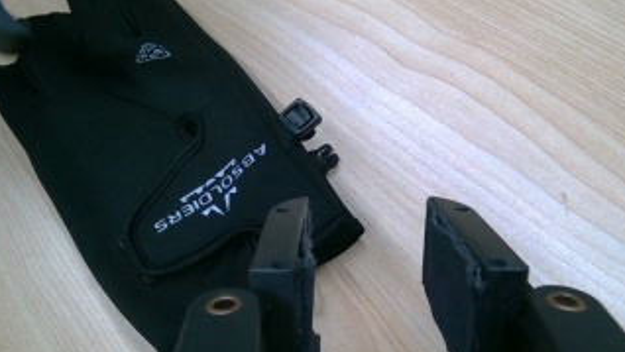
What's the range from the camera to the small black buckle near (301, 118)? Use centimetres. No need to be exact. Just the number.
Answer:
17
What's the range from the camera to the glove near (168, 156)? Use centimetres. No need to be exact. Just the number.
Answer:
17
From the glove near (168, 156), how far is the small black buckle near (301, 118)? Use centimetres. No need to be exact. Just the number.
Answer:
6
